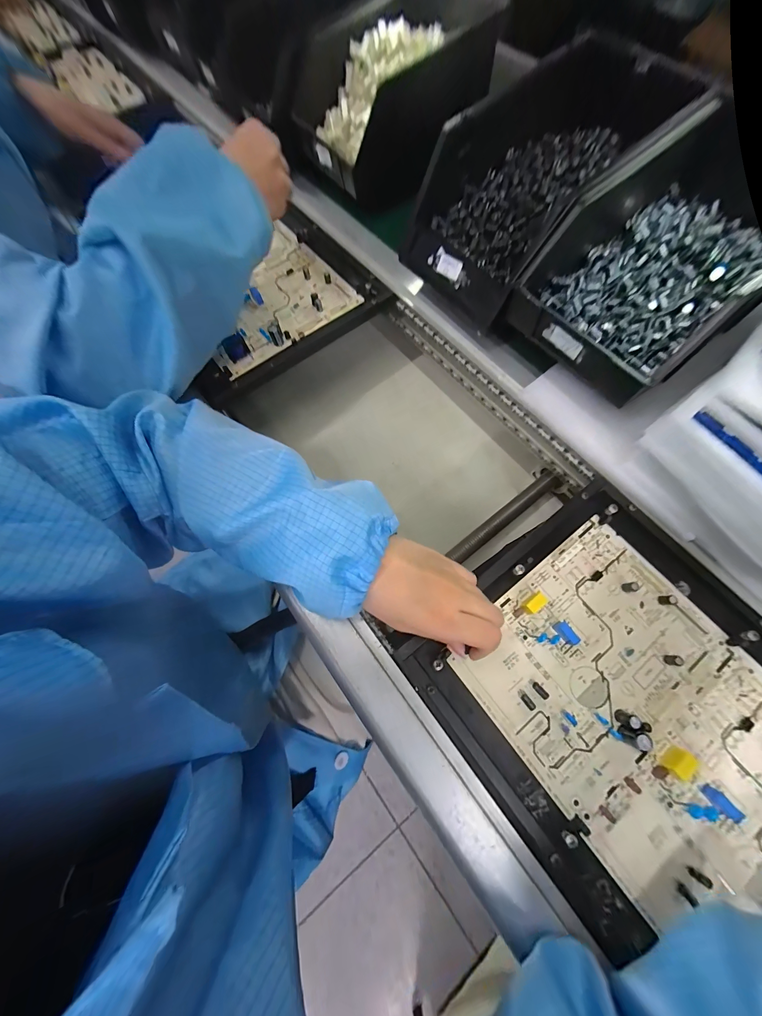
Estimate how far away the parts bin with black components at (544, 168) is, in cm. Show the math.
Opposite edges: (644, 47), (427, 282)
True size ≈ 32.1 cm
Apparent size = √((644 − 427)² + (282 − 47)²) = 320 px
Focal length ≈ 320 px
Distance = focal length × true size ÷ apparent size = 320 × 32.1 ÷ 320 = 32.1 cm
